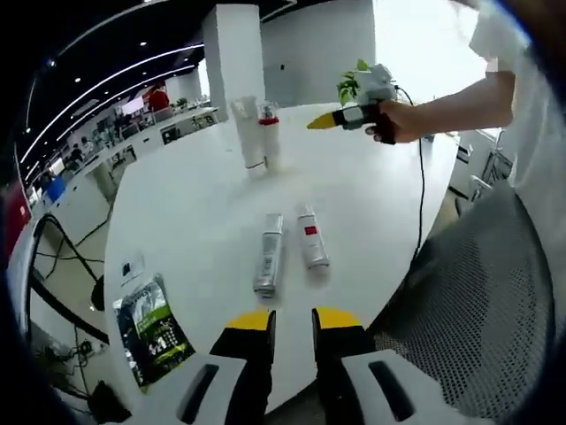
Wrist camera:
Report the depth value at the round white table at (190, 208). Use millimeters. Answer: roughly 343 mm
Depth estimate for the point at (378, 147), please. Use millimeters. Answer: roughly 545 mm
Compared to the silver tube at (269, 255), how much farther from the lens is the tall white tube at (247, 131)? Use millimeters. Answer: roughly 110 mm
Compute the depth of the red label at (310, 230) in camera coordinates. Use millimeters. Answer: roughly 250 mm
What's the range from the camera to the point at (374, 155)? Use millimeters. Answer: roughly 495 mm
